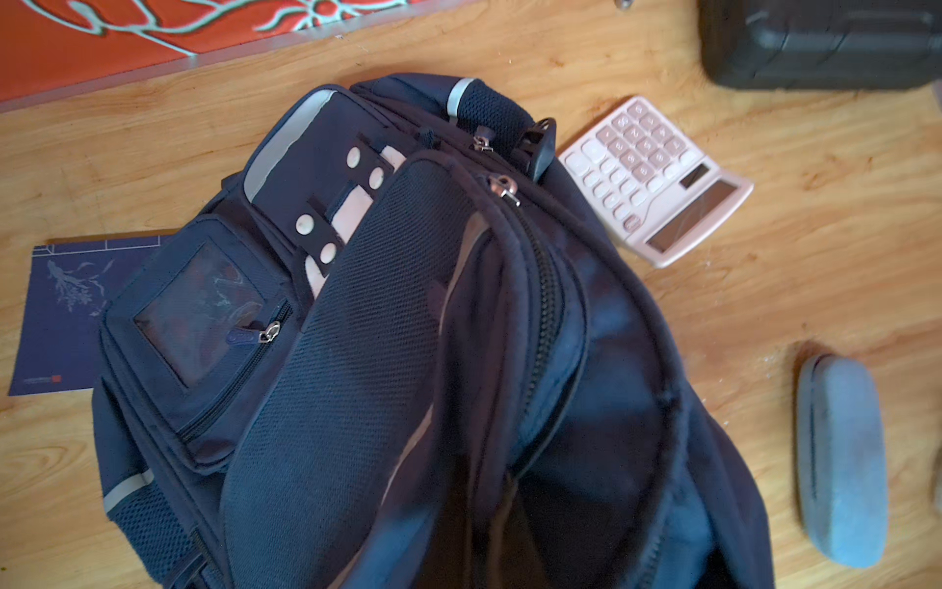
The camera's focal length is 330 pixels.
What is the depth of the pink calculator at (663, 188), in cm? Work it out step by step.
Real size: about 14.8 cm
Endpoints: (600, 121), (707, 236)
Apparent size = sqrt((707 - 600)^2 + (236 - 121)^2) = 157 px
Distance from the camera = focal length * real size / apparent size = 330 * 14.8 / 157 = 31.1 cm
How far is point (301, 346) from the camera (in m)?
0.202
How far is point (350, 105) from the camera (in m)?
0.280
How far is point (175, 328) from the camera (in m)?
0.267
